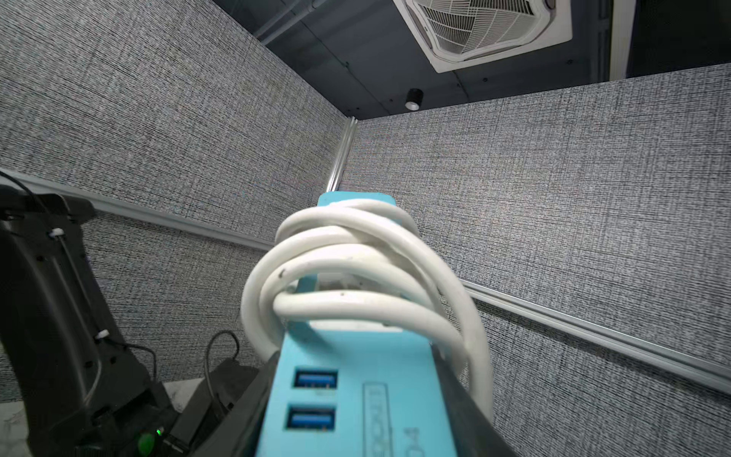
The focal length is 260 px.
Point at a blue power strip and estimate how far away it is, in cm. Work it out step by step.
Position in the image: (356, 400)
Opposite edges: (271, 389), (440, 389)
Apparent size = 440 − 271 = 169 px
Actual size ≈ 4.7 cm
Distance = focal length × actual size ÷ apparent size = 260 × 4.7 ÷ 169 = 7.2 cm
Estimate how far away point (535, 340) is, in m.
0.501
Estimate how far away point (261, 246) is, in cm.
88.5
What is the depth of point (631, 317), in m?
0.423
